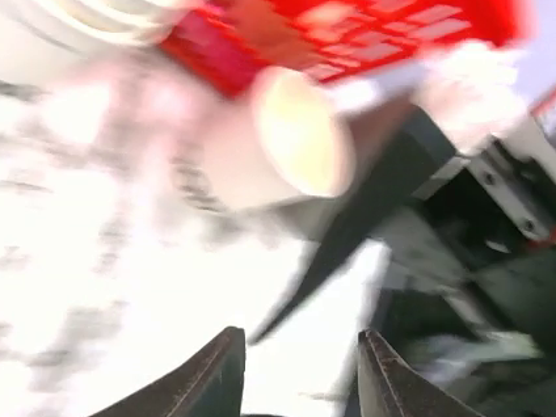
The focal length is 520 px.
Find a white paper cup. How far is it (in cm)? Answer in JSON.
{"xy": [297, 144], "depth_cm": 39.8}
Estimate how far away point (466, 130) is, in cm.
15.9
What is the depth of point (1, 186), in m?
0.284
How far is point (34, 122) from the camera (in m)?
0.305
